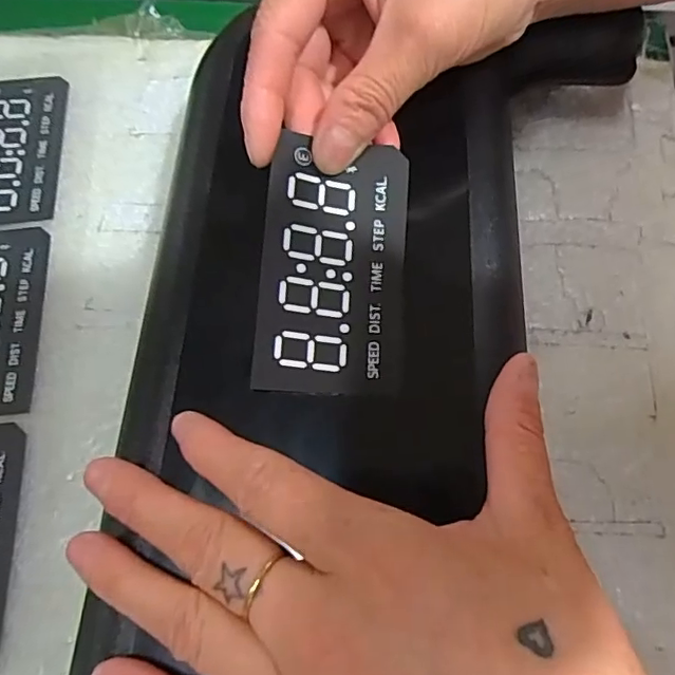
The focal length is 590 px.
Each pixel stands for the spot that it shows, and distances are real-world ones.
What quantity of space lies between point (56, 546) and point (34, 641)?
0.033 m

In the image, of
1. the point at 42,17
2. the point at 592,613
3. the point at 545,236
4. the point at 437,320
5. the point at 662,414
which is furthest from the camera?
the point at 42,17

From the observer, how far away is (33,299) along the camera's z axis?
0.276 metres

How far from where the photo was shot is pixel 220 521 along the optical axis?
0.162 m

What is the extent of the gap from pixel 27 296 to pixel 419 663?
0.234m

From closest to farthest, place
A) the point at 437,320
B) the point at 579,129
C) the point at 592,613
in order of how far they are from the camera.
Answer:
the point at 592,613 → the point at 437,320 → the point at 579,129

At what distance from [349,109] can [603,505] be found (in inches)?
6.82

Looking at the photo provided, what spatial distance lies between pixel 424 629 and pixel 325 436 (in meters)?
0.071

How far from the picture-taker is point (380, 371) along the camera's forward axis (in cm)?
19.7

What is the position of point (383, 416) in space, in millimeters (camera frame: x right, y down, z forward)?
(15, 26, 190)

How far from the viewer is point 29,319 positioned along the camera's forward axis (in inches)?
10.71

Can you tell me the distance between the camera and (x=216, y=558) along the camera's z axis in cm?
15.4

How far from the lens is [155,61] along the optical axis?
1.089 feet

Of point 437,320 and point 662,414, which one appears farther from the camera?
point 662,414

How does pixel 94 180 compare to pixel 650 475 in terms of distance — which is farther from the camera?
pixel 94 180

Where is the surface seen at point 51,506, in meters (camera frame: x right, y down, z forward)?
(-0.111, 0.066, 0.238)

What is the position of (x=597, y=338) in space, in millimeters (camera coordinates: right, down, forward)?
(111, 1, 245)

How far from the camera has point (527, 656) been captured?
0.412 ft

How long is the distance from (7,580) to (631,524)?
0.235 metres

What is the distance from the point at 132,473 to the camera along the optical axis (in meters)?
0.178

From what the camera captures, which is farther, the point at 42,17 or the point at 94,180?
the point at 42,17

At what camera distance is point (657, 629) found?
0.659 ft
